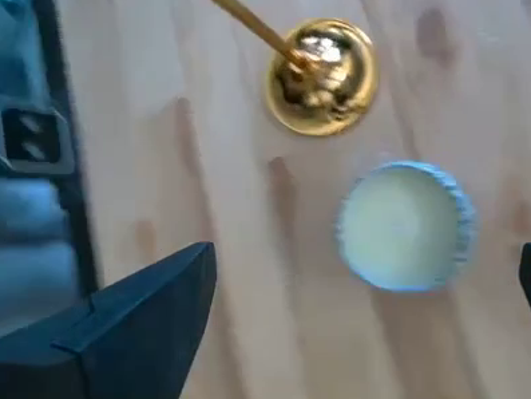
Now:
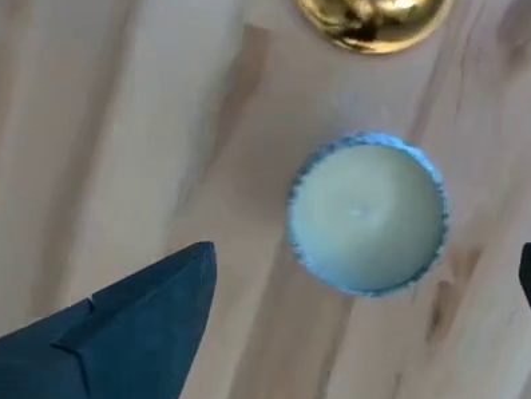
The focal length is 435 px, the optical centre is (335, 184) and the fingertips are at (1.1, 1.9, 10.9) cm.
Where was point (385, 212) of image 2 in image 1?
[413, 216]
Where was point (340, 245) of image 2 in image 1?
[397, 260]
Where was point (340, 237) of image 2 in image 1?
[393, 254]
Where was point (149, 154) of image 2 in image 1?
[255, 278]
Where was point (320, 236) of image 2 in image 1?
[378, 260]
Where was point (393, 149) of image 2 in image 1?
[386, 169]
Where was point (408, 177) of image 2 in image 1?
[409, 181]
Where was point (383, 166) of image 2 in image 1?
[390, 185]
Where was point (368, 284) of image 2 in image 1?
[437, 274]
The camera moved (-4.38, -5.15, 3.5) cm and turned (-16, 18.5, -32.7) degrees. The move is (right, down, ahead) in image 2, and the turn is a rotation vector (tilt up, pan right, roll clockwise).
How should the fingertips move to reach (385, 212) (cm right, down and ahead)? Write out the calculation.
In image 1: (413, 216)
Lens distortion: small
With the camera's turn undone = (413, 216) rotated by (16, -18.5, 32.7) degrees = (283, 97)
Parallax in y = 97 - 212 = -115 px
Pixels from centre = 97 - 184 = -87 px
Depth = (focal length * move down - pixels from centre * move ahead) / parallax = (435 * (-5.15) - (-87) * 3.5) / (-115) = (-2240.25 - (-304.5)) / (-115) = -1935.75 / (-115) = 16.8 cm
Right of the camera = (x - centre x) * depth / focal length = (385 - 335) * 16.8 / 435 = 1.9 cm
Down from the camera = (y - centre y) * depth / focal length = (212 - 184) * 16.8 / 435 = 1.1 cm
Offset = (right, down, depth) - fingertips = (1.9, 1.1, 16.8) - (1.1, 1.9, 10.9) = (0.8, -0.8, 5.9) cm
Between the fingers? no
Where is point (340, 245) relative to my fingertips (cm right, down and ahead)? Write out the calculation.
In image 1: (397, 260)
Lens distortion: small
With the camera's turn undone = (397, 260) rotated by (16, -18.5, 32.7) degrees = (245, 125)
Parallax in y = 125 - 245 = -120 px
Pixels from centre = 125 - 184 = -59 px
Depth = (focal length * move down - pixels from centre * move ahead) / parallax = (435 * (-5.15) - (-59) * 3.5) / (-120) = (-2240.25 - (-206.5)) / (-120) = -2033.75 / (-120) = 16.9 cm
Right of the camera = (x - centre x) * depth / focal length = (340 - 335) * 16.9 / 435 = 0.2 cm
Down from the camera = (y - centre y) * depth / focal length = (245 - 184) * 16.9 / 435 = 2.4 cm
Offset = (right, down, depth) - fingertips = (0.2, 2.4, 16.9) - (1.1, 1.9, 10.9) = (-0.9, 0.5, 6.0) cm
Between the fingers? no
